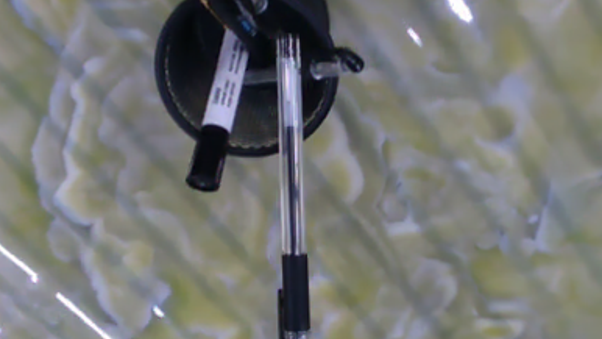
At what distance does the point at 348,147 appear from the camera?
46.7 cm

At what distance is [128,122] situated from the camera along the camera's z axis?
462 millimetres

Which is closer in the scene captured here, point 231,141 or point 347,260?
point 231,141

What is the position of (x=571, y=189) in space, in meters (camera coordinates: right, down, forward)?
(0.183, 0.014, 0.478)

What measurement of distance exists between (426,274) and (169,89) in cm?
25.1

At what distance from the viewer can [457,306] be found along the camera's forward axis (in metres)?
0.52

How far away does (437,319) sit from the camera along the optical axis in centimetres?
52.8

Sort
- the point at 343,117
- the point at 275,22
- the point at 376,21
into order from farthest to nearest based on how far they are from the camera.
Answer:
the point at 343,117 → the point at 376,21 → the point at 275,22

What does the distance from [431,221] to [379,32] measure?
14.0 centimetres

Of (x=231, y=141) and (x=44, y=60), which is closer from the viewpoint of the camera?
(x=231, y=141)

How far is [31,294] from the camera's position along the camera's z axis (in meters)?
0.52

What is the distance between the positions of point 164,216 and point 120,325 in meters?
0.10

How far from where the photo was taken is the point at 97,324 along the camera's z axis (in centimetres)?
53.6

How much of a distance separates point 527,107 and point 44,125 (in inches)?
12.36

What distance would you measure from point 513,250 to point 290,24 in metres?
0.26

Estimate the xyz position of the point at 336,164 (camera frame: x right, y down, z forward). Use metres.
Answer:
(0.024, -0.003, 0.473)

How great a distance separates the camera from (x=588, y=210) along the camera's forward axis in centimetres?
48.5

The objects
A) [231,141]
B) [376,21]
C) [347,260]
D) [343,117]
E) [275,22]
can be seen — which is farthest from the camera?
[347,260]

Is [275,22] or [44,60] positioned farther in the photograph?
[44,60]

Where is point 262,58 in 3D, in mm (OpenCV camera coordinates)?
(-21, -59, 379)

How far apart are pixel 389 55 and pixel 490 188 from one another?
0.12 m

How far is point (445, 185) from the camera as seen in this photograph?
478mm

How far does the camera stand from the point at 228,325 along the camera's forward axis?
1.752ft
